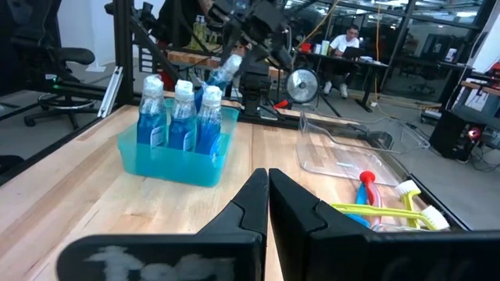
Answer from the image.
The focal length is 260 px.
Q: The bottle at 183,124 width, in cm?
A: About 3.8 cm, judging by the image.
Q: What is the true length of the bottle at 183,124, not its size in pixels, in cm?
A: Best guess, 11.1 cm.
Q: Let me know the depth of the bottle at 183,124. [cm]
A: The bottle at 183,124 sits about 40.8 cm away.
